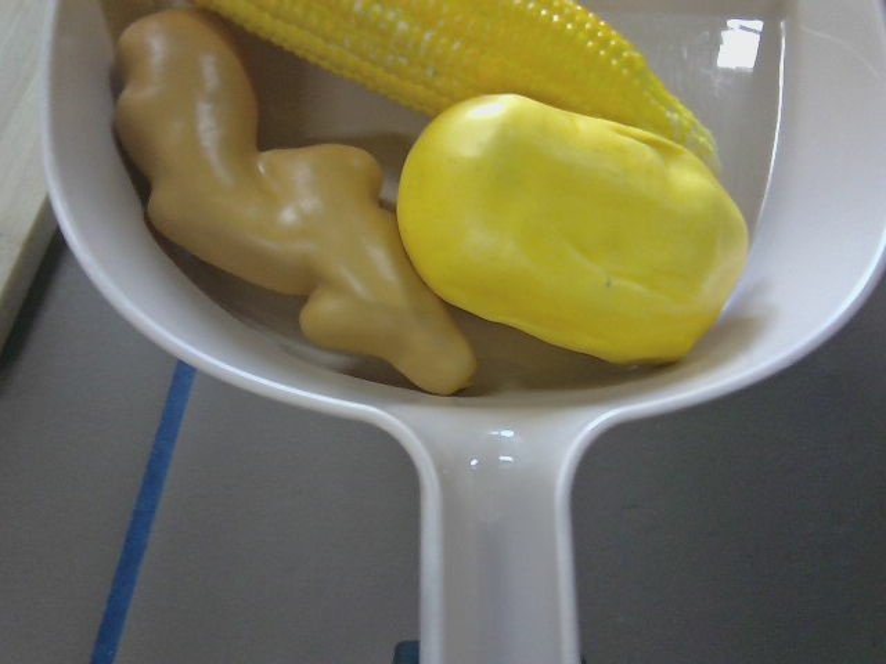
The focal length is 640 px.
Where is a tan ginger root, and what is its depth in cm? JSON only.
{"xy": [294, 222], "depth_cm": 16.4}
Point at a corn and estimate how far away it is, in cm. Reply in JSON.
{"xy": [432, 54], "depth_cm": 16.5}
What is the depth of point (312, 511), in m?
0.299
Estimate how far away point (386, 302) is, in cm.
16.3
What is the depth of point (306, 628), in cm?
28.4
